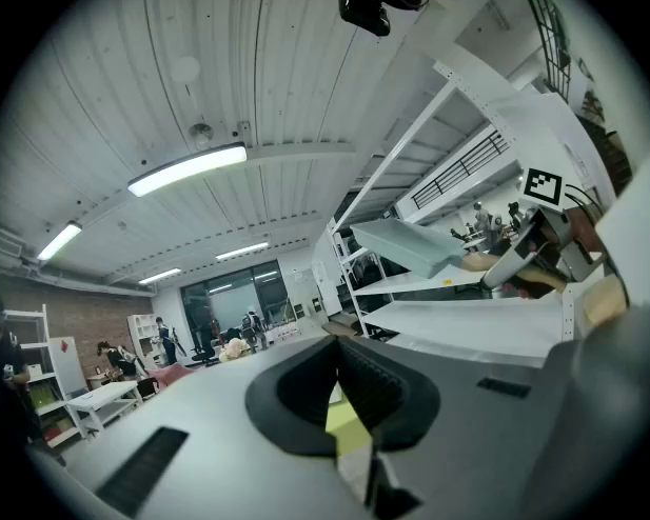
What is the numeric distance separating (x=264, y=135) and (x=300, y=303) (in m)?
4.235

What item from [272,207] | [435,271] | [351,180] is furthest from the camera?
[272,207]

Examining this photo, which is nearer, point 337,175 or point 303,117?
point 303,117

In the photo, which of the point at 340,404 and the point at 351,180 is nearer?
the point at 340,404

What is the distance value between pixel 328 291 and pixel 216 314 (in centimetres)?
377.0

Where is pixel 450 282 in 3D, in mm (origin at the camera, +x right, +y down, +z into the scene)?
(737, 136, 782)

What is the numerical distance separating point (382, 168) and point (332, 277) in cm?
437.7

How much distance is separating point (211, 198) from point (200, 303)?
4.247 m

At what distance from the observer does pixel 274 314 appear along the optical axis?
4.868 metres

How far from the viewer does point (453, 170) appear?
4759 millimetres

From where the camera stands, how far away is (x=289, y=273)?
5.022m

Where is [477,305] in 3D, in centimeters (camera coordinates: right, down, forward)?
(127.4, 39.0, 98.3)

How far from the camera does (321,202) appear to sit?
3365mm

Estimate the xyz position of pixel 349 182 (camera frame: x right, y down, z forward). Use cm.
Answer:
(39.9, -130.3, 248.9)

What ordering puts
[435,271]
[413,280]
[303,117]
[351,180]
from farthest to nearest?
[351,180] → [303,117] → [413,280] → [435,271]

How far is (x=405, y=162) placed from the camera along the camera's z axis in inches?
38.79

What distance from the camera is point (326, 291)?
16.315 feet

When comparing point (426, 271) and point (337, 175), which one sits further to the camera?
point (337, 175)

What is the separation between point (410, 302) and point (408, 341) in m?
0.538

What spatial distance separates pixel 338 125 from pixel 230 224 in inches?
101.13

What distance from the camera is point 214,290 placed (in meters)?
4.729

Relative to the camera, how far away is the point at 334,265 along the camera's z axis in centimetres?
534.2

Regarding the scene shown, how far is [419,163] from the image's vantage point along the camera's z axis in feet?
3.379
